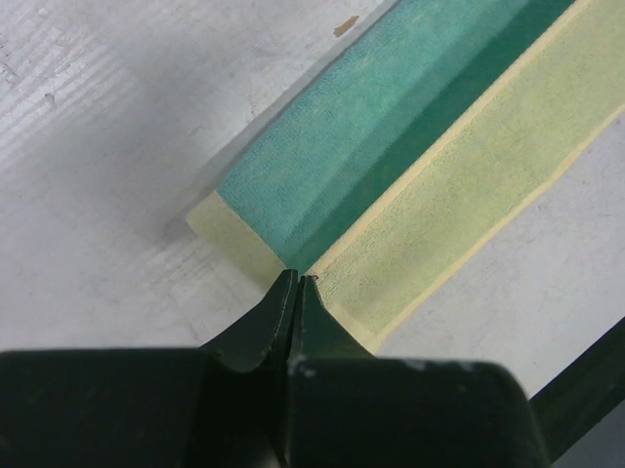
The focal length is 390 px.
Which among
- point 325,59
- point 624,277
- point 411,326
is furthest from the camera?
point 624,277

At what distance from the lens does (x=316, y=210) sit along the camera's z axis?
0.594ft

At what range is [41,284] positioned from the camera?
0.155 meters

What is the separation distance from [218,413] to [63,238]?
0.463ft

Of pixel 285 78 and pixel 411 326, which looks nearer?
pixel 285 78

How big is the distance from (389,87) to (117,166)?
0.393 ft

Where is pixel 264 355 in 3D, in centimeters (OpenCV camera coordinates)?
(-0.9, 2.2, 7.1)

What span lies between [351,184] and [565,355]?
0.280 meters

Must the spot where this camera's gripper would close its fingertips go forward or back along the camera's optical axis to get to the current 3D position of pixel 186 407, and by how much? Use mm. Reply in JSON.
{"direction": "back", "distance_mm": 117}

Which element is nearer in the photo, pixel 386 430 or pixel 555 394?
pixel 386 430

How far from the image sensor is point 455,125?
0.623 feet

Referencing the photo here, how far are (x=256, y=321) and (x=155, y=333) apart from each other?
11.0 cm

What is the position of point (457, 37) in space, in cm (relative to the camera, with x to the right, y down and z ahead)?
(6.7, -9.2, 17.4)

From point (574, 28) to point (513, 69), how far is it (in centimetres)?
4.0

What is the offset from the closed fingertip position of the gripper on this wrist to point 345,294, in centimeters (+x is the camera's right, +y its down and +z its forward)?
(2.3, 1.3, 5.5)

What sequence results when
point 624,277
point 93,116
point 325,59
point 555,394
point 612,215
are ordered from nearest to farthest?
point 93,116 → point 325,59 → point 612,215 → point 624,277 → point 555,394

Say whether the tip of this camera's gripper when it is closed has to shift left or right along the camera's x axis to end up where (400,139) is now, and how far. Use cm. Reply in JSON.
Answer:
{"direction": "right", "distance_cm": 4.8}

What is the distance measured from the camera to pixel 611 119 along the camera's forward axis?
0.227 metres

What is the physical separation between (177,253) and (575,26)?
0.743 ft

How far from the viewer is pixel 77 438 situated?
29 mm

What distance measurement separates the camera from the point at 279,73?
0.155 meters

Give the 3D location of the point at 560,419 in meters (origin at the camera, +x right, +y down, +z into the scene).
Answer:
(0.246, 0.179, 0.374)

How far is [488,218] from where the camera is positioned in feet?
0.723

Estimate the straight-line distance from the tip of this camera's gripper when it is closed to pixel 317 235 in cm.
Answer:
4.1

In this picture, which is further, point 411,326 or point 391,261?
point 411,326

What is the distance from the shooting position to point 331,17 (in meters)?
0.154

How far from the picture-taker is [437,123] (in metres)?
0.186
